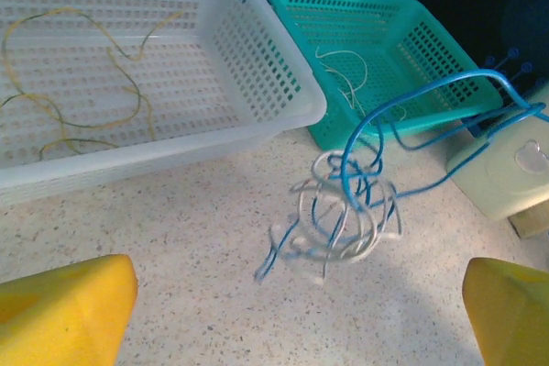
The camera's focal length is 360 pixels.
Measured left/right from the fingertips, the white basket at [275, 64] sits 0.028 m to the left.
Depth-wise, along the approach, the white basket at [275, 64] lies in front of the fingers by 0.345 m.
